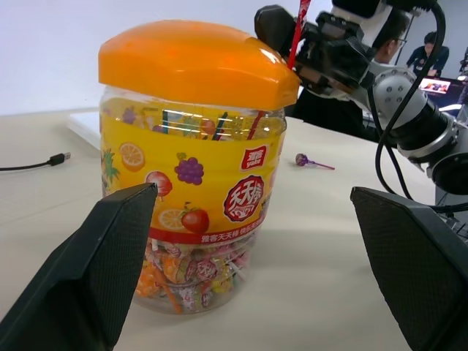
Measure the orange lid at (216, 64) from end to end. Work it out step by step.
Physical size ≈ 11.8 cm
Opposite edges: (99, 53), (292, 72)
Apparent size = sqrt((292 - 99)^2 + (72 - 53)^2) = 194 px
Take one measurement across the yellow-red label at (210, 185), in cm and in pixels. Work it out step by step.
Physical size ≈ 11.8 cm
Opposite edges: (102, 173), (270, 192)
Apparent size = sqrt((270 - 102)^2 + (192 - 173)^2) = 169 px
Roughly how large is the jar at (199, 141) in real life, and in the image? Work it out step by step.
Physical size ≈ 21.9 cm
Opposite edges: (197, 22), (204, 310)
Apparent size = sqrt((204 - 197)^2 + (310 - 22)^2) = 288 px
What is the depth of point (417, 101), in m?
0.292
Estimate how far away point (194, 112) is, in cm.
15.9
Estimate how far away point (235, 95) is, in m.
0.156
